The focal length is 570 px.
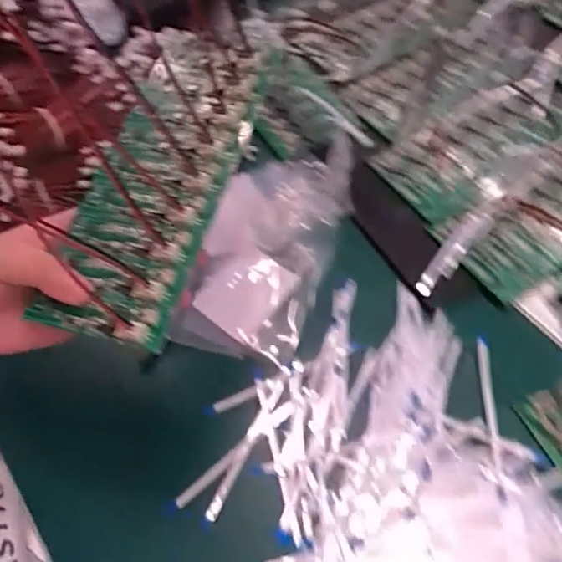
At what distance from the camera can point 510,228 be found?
0.435 meters

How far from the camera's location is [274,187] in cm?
48.0

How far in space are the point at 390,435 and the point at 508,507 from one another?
0.079 metres

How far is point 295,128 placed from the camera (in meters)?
0.512

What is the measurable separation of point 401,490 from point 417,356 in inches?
3.76

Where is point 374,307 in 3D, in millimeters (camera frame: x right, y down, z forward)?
(75, 21, 456)

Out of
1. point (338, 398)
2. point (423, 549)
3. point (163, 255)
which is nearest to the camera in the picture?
point (163, 255)

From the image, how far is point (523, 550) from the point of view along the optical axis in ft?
1.063

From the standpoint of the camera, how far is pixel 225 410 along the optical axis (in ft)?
1.271

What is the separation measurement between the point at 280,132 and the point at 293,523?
0.326m

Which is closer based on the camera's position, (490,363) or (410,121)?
(490,363)

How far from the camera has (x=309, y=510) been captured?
347mm

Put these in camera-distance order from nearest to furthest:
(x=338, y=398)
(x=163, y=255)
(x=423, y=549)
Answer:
(x=163, y=255) → (x=423, y=549) → (x=338, y=398)

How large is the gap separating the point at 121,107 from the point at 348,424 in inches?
11.82

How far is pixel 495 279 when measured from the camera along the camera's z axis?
0.423 m

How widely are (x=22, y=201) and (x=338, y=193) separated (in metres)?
0.240

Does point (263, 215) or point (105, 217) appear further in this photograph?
point (263, 215)

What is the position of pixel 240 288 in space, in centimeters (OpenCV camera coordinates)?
(-3.1, 0.6, 43.5)

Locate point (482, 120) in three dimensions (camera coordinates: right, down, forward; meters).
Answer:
(0.182, -0.145, 0.513)

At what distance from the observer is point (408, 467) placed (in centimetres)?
35.6

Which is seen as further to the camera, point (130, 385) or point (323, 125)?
point (323, 125)

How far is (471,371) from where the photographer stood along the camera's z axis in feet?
1.297

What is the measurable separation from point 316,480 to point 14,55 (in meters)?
0.389
